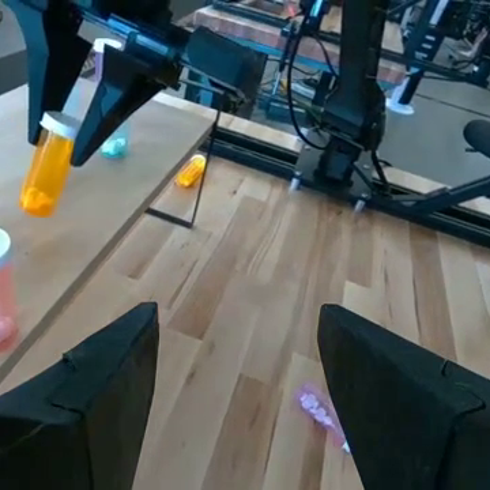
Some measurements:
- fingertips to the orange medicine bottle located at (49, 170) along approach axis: 7.0 in
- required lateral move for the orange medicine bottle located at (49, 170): left
